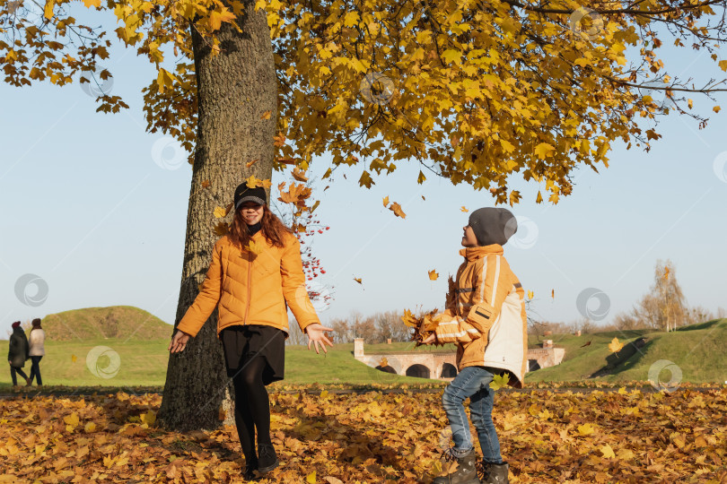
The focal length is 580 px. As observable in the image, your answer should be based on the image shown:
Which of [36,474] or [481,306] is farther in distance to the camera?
[36,474]

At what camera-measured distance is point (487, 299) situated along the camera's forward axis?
11.8 feet

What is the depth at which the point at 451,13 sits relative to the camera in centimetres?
627

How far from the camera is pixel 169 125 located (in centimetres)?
1162

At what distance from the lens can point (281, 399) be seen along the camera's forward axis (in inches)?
294

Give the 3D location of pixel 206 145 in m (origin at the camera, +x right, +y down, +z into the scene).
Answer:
(-1.62, -1.00, 5.95)

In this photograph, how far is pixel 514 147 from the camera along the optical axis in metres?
7.15

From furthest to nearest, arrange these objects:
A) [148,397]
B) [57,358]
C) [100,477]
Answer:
[57,358] → [148,397] → [100,477]

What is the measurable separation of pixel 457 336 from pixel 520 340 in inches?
17.9

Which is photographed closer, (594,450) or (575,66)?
(594,450)

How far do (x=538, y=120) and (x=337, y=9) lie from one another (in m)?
2.94

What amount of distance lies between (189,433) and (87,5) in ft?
12.7

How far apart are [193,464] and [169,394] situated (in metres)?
1.31

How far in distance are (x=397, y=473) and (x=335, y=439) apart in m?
1.02

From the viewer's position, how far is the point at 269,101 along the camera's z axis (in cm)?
619

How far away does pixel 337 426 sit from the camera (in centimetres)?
582

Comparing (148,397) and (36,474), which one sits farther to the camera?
(148,397)

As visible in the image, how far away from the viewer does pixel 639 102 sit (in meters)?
10.1

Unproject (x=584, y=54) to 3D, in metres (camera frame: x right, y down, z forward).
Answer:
(2.68, -2.28, 6.98)

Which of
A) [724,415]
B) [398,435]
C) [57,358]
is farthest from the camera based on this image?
[57,358]

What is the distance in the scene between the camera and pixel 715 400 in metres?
7.65

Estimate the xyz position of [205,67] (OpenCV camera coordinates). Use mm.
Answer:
(-1693, -1866, 6160)

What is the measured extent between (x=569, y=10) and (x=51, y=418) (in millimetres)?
7480
